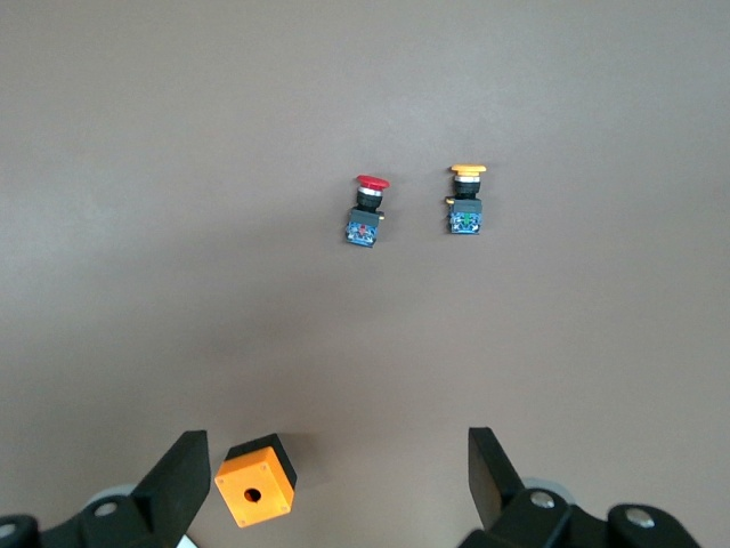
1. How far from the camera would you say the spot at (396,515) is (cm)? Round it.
63 centimetres from the camera.
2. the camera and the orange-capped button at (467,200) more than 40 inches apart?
No
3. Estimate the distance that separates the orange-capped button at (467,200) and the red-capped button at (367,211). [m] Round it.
Around 0.11 metres.
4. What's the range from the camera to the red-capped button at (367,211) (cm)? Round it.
51 centimetres or so.
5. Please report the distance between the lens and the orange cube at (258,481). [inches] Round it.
Its depth is about 21 inches.
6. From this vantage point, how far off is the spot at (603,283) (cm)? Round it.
Somewhere near 55 centimetres.
